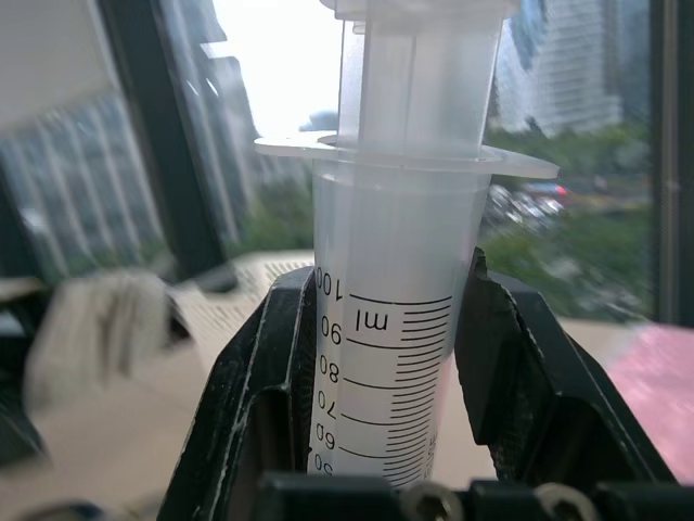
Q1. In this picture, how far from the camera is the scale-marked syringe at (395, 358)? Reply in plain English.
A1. Around 8.6 cm.

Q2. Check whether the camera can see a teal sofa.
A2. No.

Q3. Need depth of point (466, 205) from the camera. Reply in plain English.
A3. 7.8 cm from the camera.

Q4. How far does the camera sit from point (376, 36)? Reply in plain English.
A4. I'd estimate 6.9 cm.

